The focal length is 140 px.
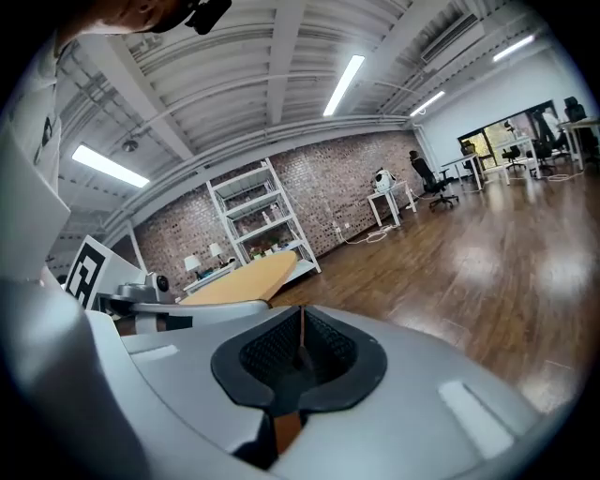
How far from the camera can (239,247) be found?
7.822ft

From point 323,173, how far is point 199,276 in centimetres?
300.0

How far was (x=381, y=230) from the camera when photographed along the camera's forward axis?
9.137 feet

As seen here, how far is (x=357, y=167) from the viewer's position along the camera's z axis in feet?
10.297

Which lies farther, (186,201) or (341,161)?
(341,161)

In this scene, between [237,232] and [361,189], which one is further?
[361,189]

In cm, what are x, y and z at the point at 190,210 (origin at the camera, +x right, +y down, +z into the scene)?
(-217.2, -48.4, 228.5)

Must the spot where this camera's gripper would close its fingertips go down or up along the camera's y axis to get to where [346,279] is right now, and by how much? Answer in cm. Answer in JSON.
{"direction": "down", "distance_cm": 49.3}

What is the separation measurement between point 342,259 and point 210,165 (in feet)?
10.214

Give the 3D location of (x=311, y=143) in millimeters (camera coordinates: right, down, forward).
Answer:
(209, -2094, 2876)

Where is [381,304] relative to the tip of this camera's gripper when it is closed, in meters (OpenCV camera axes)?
(0.650, 0.512, 0.889)

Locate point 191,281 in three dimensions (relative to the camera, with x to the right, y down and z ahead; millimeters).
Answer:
(-2175, 911, 2261)

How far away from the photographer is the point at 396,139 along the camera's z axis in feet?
11.726

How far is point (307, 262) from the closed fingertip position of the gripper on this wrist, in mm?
2358

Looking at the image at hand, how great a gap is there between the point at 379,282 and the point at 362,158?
319.5 centimetres

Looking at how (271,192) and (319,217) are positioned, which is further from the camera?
(319,217)

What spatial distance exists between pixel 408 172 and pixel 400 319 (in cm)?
466.9

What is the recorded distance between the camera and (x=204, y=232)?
92.80 inches

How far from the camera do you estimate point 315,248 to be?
2.837 m

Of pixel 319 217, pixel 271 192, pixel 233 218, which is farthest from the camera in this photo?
pixel 319 217

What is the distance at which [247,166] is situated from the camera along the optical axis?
8.431ft

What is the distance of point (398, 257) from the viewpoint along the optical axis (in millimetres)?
1512

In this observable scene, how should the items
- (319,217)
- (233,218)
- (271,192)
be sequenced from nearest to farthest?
(271,192) → (233,218) → (319,217)

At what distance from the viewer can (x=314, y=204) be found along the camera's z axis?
9.376ft

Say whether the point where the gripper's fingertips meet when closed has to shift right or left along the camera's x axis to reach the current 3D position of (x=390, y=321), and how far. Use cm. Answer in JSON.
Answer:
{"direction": "right", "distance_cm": 62.0}

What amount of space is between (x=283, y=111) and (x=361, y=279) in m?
3.235

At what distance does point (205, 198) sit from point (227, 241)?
0.956 meters
